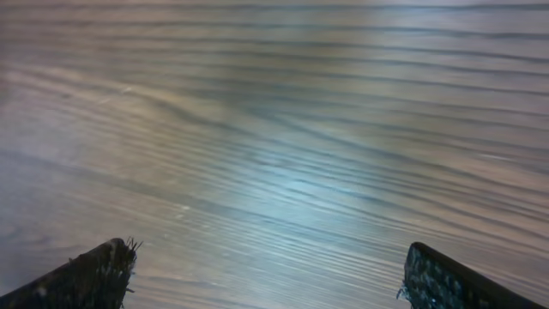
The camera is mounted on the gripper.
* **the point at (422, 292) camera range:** 8.4 centimeters.
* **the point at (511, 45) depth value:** 11.4 centimeters.
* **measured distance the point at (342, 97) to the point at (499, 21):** 6.8 centimeters.
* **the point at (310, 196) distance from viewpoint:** 17.1 centimeters.
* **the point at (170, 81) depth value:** 15.6 centimeters.
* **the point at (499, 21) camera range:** 11.2 centimeters.
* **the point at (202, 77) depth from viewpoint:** 15.1 centimeters.
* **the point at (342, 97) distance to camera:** 13.9 centimeters.
